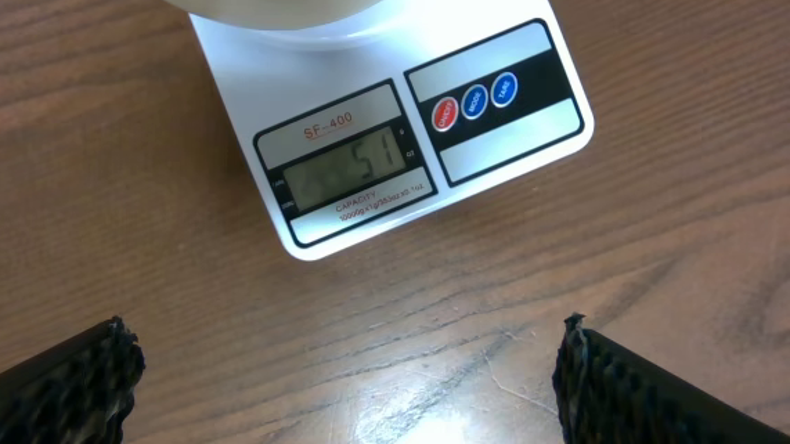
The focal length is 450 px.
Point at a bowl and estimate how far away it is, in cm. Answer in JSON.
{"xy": [311, 2], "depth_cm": 13.2}
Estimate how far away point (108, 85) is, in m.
0.224
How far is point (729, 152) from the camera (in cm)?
21.1
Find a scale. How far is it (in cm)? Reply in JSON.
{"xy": [404, 104], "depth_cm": 19.8}
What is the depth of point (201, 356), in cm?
21.2
